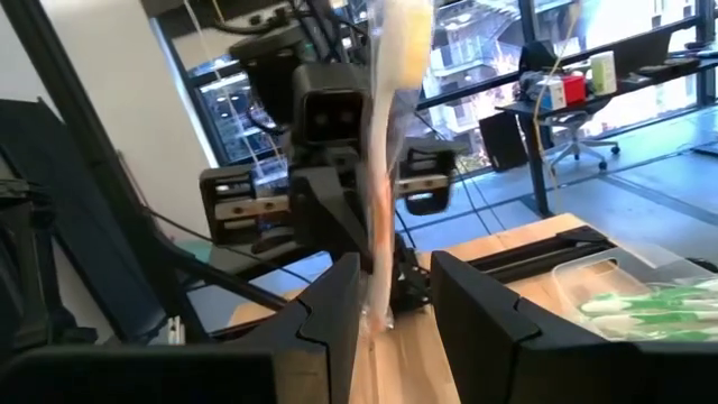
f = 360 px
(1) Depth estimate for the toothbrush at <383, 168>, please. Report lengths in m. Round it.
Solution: 0.15 meters.
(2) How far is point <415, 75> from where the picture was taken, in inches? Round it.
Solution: 5 inches.
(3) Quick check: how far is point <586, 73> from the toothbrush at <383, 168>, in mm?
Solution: 2472 millimeters.
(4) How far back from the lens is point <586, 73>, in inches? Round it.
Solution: 84 inches.
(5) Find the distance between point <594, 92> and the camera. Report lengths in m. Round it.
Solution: 2.08 meters.
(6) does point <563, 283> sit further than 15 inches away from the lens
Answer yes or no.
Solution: Yes.
